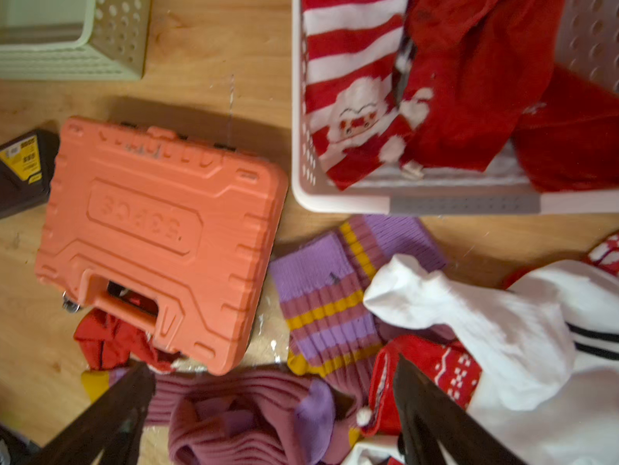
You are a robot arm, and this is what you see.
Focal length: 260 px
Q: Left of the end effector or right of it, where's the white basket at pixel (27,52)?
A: Left, judging by the image.
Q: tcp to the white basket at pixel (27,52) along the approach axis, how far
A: It's 27.0 cm.
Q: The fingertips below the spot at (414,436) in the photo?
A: No.
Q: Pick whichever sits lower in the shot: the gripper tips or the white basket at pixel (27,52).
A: In the shot, the gripper tips appear lower than the white basket at pixel (27,52).
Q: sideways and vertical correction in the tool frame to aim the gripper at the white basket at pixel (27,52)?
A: Shift 27.3 cm to the left and 12.0 cm up.
